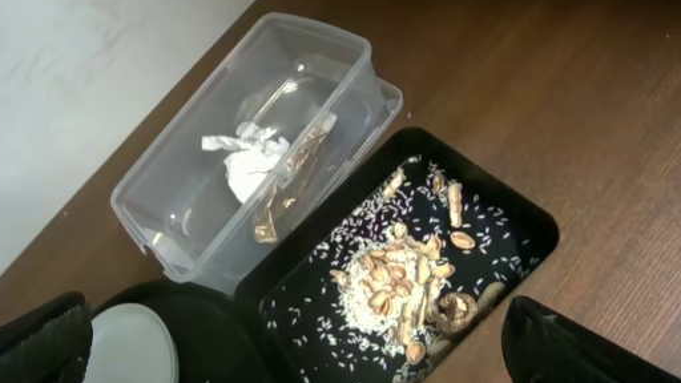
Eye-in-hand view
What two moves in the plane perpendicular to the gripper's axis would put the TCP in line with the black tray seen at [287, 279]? left by 0.9 cm, down by 24.5 cm
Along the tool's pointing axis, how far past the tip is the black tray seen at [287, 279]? approx. 30.3 cm
